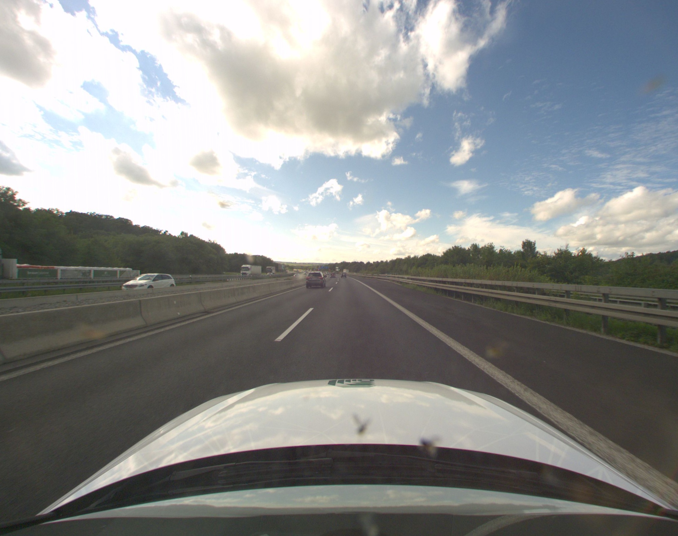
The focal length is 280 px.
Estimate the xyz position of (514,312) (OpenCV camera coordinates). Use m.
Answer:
(6.81, 1.71, 10.77)

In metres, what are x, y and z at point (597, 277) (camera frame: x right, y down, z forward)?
(27.78, 1.04, 29.64)

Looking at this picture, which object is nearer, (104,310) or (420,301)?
(104,310)

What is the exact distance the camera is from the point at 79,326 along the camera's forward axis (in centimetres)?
687

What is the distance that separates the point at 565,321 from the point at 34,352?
13170 mm

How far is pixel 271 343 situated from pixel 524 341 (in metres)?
5.48

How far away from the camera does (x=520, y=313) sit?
1048 centimetres

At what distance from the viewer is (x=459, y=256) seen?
221 ft

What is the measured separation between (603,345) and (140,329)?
1151 centimetres

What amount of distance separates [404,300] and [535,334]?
340 inches

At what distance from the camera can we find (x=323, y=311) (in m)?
11.4

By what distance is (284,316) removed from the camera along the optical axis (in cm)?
1023

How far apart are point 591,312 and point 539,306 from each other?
250cm

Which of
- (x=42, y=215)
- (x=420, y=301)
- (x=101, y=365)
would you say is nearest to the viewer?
(x=101, y=365)

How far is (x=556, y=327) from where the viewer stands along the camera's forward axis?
7351mm

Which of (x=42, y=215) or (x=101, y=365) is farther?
(x=42, y=215)

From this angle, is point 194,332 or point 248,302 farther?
point 248,302

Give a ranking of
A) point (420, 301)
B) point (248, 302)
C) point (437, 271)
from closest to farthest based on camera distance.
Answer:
point (420, 301)
point (248, 302)
point (437, 271)

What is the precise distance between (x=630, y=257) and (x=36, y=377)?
120ft

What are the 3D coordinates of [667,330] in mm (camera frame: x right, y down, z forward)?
(7756, 1454, 6454)

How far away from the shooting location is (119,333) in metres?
7.76

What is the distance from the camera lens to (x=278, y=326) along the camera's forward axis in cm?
831

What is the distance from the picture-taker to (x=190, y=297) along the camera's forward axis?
38.0ft
